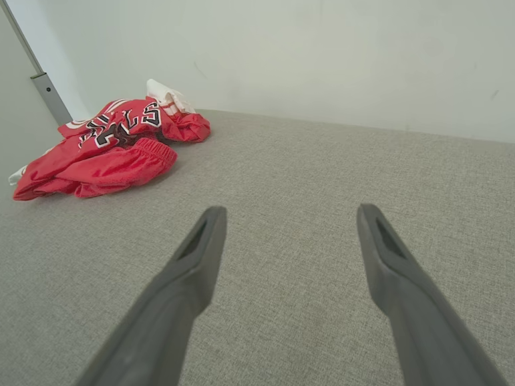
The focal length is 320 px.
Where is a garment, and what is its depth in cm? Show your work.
Pixel: (111, 156)
Endpoints: (15, 199), (192, 108)
Size in pixels = √((192 - 15)² + (199 - 108)²) = 199 px
Real size ≈ 22.9 cm
Depth = focal length · real size / size in pixels = 320 · 22.9 / 199 = 36.8 cm
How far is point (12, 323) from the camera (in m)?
0.24
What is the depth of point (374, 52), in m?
0.52
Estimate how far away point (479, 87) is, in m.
0.48
